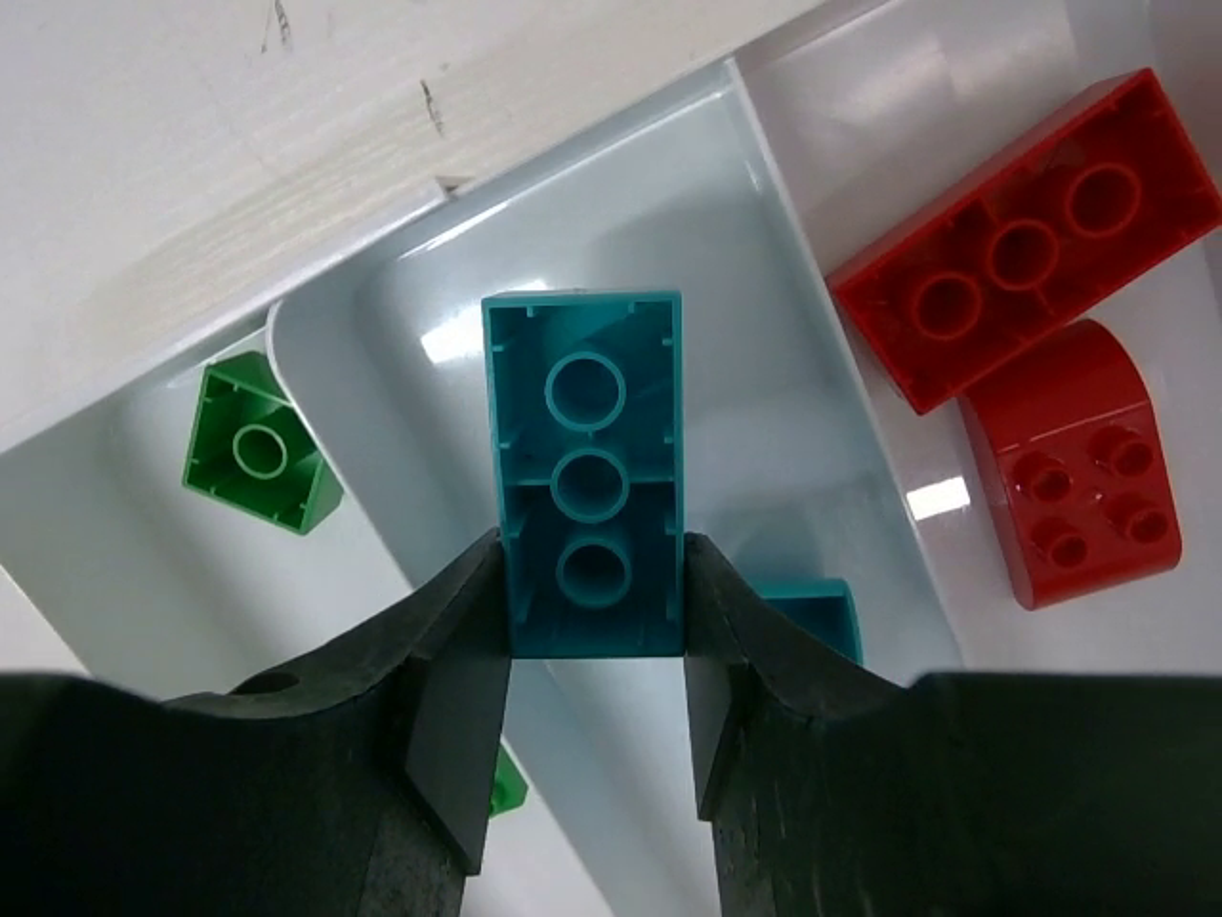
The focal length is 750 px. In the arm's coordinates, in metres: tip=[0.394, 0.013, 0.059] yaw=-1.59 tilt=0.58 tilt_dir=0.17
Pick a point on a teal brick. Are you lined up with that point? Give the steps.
Teal brick: at (585, 459)
Spot straight below the gripper: (598, 549)
Offset right in the image: about 0.000 m
Offset up in the image: about 0.022 m
Image right, in the arm's axes = (cos(yaw), sin(yaw)) = (cos(-1.59), sin(-1.59)) = (-0.019, -1.000)
Image up, in the arm's axes = (-sin(yaw), cos(yaw)) = (1.000, -0.019)
Move = offset right * image right + offset up * image up = 0.000 * (-0.019, -1.000) + 0.022 * (1.000, -0.019) = (0.022, 0.000) m
Target = tip + move = (0.394, 0.013) + (0.022, 0.000) = (0.416, 0.013) m
Length of the move = sqrt(0.022^2 + 0.000^2) = 0.022 m
Lined up (within 0.02 m)? 0.022 >= 0.02, so no
